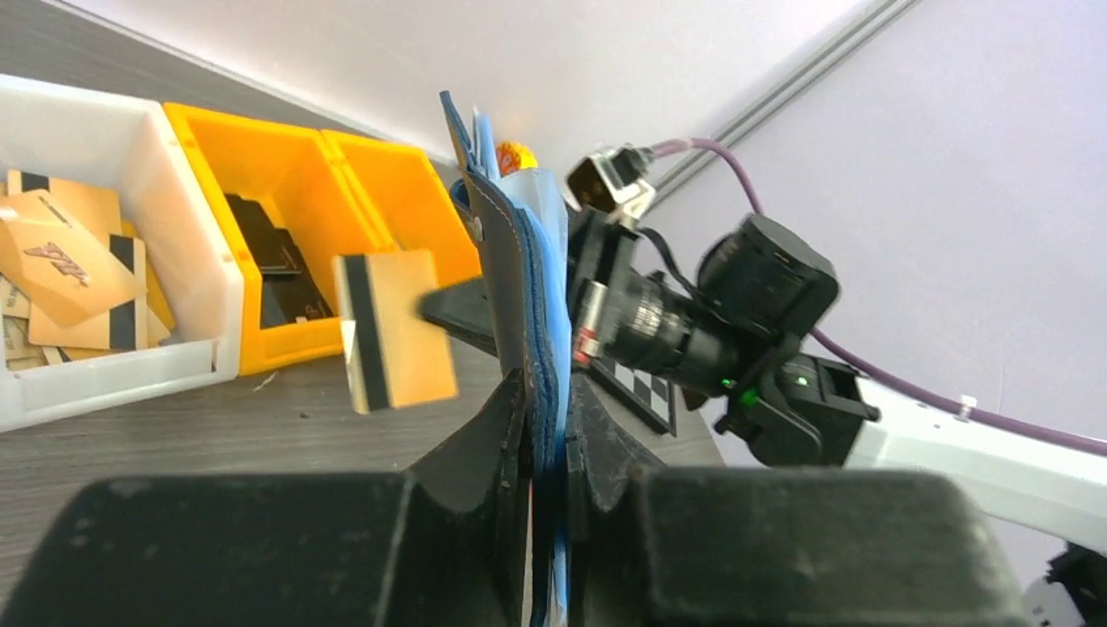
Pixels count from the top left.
How much is the width of the thin tan-gold credit card @ (401,375)? (Unit: cm) 4.4 cm
What's the biggest dimension of the thin tan-gold credit card @ (401,375)? (Unit: cm) 8.4 cm
what depth is the thin tan-gold credit card @ (401,375) at
(Unit: cm) 29.6 cm
